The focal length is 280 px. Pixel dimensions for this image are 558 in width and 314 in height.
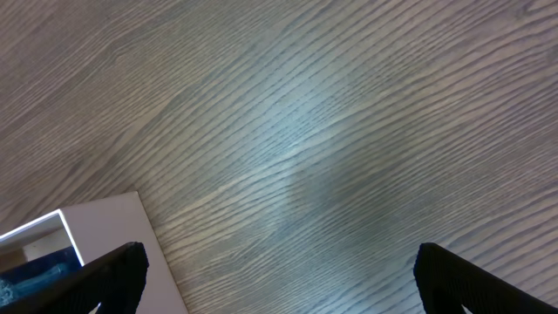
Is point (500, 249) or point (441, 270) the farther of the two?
point (500, 249)

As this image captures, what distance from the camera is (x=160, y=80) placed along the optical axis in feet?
1.106

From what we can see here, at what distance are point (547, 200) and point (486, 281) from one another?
30.3cm

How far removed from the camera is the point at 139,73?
0.341 metres

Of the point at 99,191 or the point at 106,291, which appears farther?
the point at 99,191

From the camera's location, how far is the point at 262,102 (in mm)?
318

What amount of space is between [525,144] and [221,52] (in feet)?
1.089

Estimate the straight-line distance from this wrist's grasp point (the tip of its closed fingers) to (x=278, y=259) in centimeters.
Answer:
23.9

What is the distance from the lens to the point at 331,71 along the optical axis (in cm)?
30.6

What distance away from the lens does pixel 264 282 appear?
0.322m

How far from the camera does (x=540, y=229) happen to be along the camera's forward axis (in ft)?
0.910

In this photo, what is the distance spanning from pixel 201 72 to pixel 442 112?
0.872ft

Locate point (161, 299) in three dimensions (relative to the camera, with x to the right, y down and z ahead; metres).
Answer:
(-0.124, 0.155, 0.304)

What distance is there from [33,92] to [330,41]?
383 mm

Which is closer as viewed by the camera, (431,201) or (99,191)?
(431,201)

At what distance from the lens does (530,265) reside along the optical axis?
10.99 inches

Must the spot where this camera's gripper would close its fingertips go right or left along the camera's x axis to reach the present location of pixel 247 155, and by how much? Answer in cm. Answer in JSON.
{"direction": "left", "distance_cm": 3.3}

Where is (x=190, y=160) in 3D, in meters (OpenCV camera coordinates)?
(-0.101, 0.006, 0.333)

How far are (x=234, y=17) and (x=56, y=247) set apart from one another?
1.193 feet

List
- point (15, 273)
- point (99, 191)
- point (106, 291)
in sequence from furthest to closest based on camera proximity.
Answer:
1. point (99, 191)
2. point (15, 273)
3. point (106, 291)

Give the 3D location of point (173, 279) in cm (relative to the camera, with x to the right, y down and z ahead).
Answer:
(-12.4, 14.8, 33.7)

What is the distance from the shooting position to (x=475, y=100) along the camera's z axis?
0.284 meters

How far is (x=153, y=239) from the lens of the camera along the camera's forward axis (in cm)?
33.4

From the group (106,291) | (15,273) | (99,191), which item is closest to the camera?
(106,291)

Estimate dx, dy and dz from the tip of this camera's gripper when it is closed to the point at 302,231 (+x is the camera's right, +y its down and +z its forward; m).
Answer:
(0.029, 0.049, 0.219)

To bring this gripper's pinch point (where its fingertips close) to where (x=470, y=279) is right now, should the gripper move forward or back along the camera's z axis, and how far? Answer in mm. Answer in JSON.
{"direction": "back", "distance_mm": 27}

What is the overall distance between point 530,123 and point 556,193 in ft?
0.237
